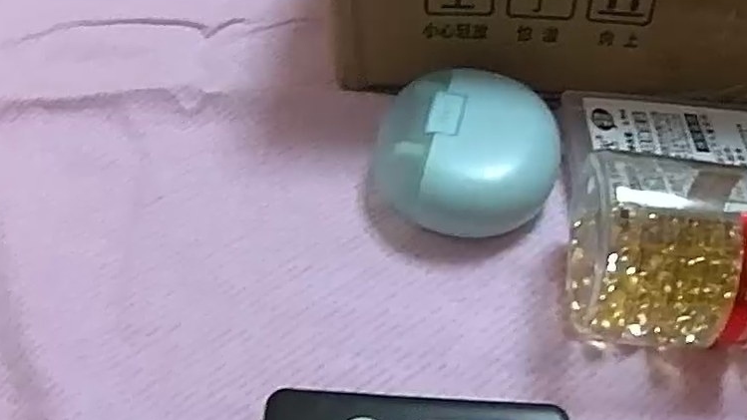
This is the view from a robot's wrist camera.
Depth estimate for the flat labelled plastic box @ 695,137, please.
roughly 209 mm
What distance is there between the flat labelled plastic box @ 695,137 and the teal case @ 463,152?
roughly 78 mm
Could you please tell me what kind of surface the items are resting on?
A pink fabric surface
Looking at the teal case @ 463,152, how wide is it?
roughly 50 mm
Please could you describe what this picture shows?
A rounded teal case sits near a brown cardboard box, a clear container of shiny gold pieces and a labelled clear plastic item, with part of a black object at the bottom edge.
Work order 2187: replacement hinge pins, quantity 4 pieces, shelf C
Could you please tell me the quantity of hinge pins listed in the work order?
The work order lists 4 pieces.
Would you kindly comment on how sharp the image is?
The image is somewhat soft and grainy, with fine details such as small print blurred.
